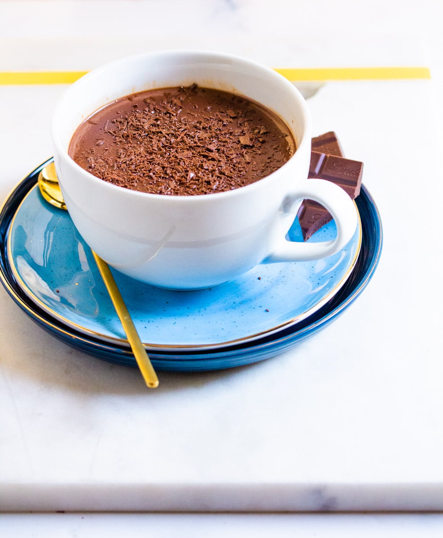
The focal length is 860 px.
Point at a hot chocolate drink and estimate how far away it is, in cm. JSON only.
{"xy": [182, 141], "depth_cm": 36.1}
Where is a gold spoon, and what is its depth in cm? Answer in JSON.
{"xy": [107, 279], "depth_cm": 35.3}
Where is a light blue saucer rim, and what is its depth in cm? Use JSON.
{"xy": [182, 347], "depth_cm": 32.5}
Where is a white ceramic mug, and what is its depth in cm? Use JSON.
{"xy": [194, 218], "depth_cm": 31.3}
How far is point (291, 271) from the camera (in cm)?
36.3
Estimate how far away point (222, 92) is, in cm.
39.4
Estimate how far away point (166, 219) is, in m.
0.31
